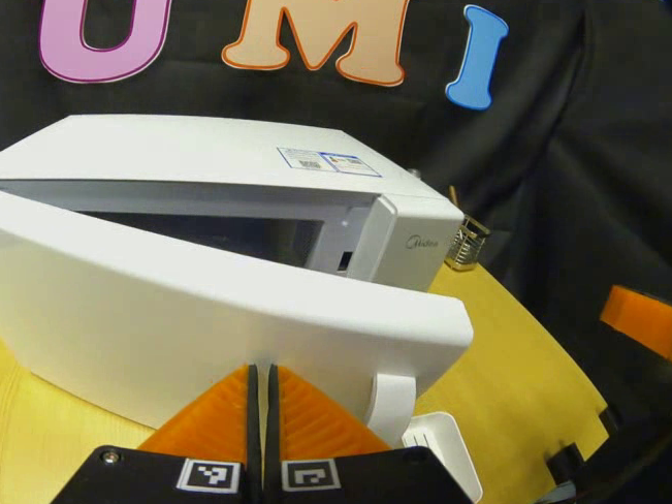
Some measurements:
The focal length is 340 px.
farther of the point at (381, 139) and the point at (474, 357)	the point at (381, 139)
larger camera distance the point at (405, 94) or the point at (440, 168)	the point at (440, 168)
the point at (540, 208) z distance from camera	49 cm
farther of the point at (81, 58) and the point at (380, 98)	the point at (380, 98)
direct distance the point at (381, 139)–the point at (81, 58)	37 cm
